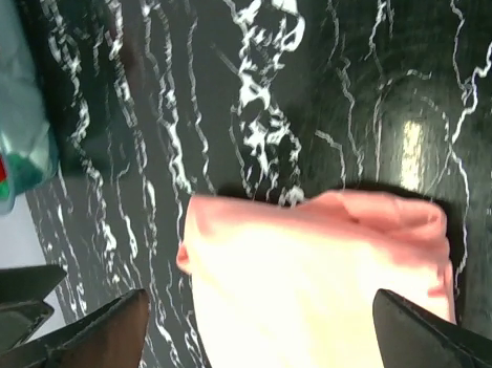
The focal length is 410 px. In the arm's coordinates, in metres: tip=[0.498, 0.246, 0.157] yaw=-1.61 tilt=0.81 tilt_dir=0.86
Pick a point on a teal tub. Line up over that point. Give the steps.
Teal tub: pixel (14, 107)
Where the gripper would land: (403, 207)
Offset right in the image: about -0.425 m
Offset up in the image: about 0.041 m
Image right, in the arm's axes = (cos(yaw), sin(yaw)) = (cos(-1.61), sin(-1.61)) = (-0.039, -0.999)
Image up, in the arm's axes = (-sin(yaw), cos(yaw)) = (0.999, -0.039)
Move = offset right * image right + offset up * image up = -0.425 * (-0.039, -0.999) + 0.041 * (0.999, -0.039) = (0.058, 0.423) m
Goal = tip + move = (0.498, 0.246) + (0.058, 0.423) = (0.556, 0.669) m
Length of the move = sqrt(0.058^2 + 0.423^2) = 0.427 m
Lined up to begin with (within 0.02 m)? 0.427 >= 0.02, so no
